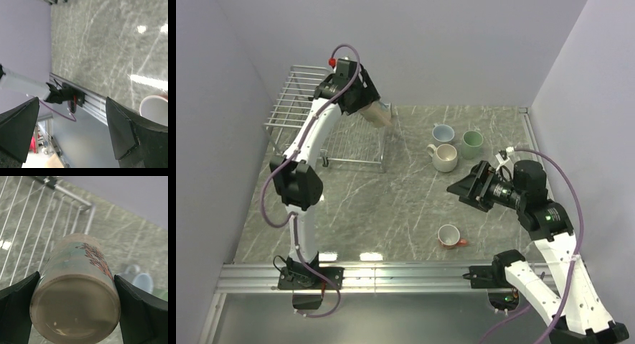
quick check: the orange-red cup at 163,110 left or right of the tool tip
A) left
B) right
B)
